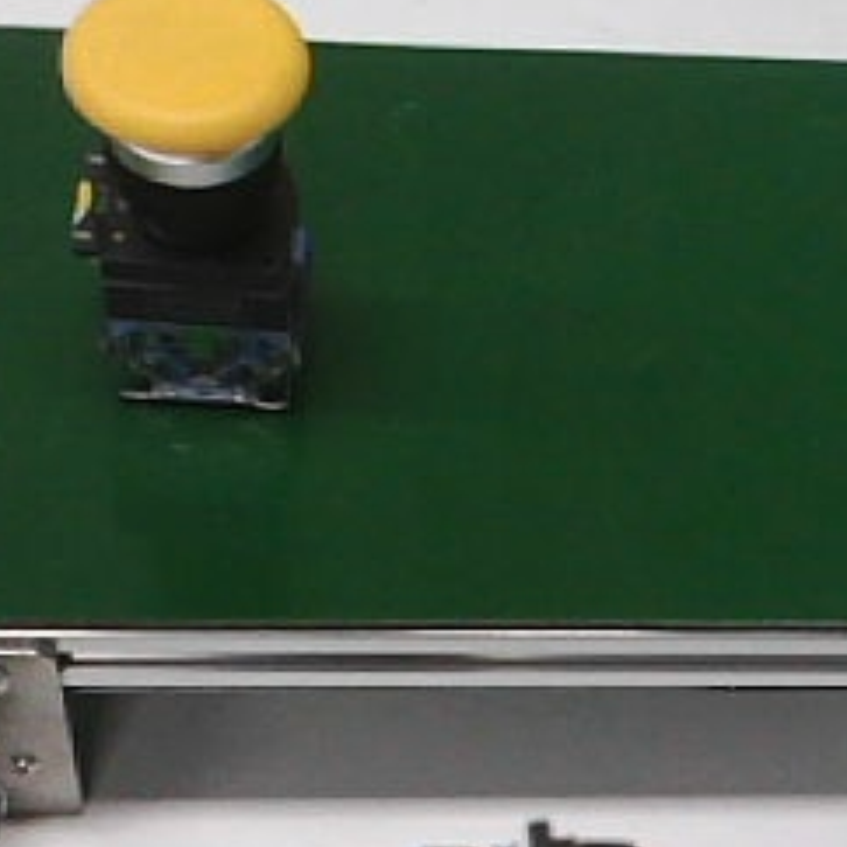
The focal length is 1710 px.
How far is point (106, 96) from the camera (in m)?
0.259
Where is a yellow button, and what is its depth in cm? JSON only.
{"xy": [180, 64], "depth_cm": 26.2}
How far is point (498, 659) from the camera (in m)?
0.310
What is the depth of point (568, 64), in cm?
38.1
